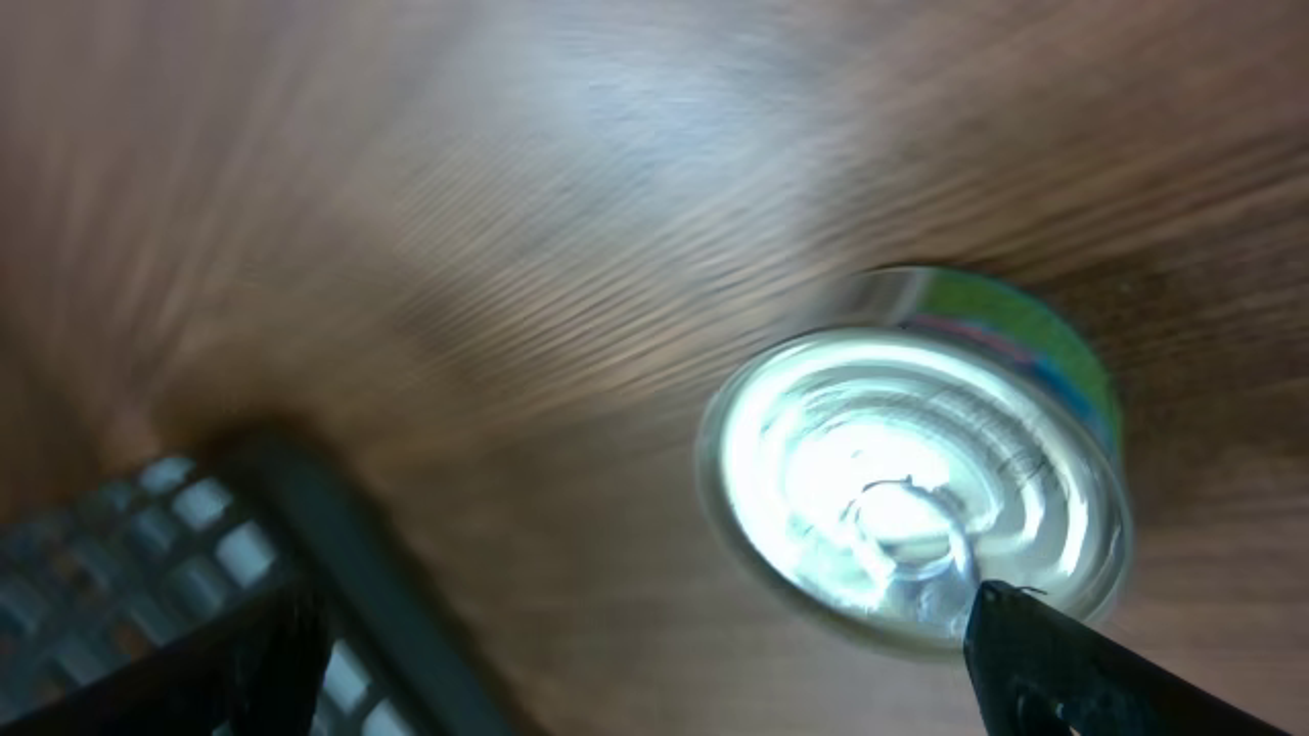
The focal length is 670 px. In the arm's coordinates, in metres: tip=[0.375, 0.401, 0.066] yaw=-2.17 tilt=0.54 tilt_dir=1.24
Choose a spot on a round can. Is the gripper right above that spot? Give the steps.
Round can: pixel (911, 446)
Where the gripper would land: (764, 441)
Gap right in the picture ≈ 0.025 m
Gap up in the picture ≈ 0.009 m
Picture right, in the arm's axes = (cos(yaw), sin(yaw)) = (cos(-2.17), sin(-2.17)) = (-0.564, -0.826)
Picture up, in the arm's axes = (-sin(yaw), cos(yaw)) = (0.826, -0.564)
Move = gap right × picture right + gap up × picture up = 0.025 × (-0.564, -0.826) + 0.009 × (0.826, -0.564) = (-0.007, -0.026) m
Goal = tip + move = (0.375, 0.401) + (-0.007, -0.026) = (0.368, 0.375) m
Length of the move = √((-0.007)² + (-0.026)²) = 0.027 m
Lined up (within 0.02 m)? 0.027 ≥ 0.02, so no
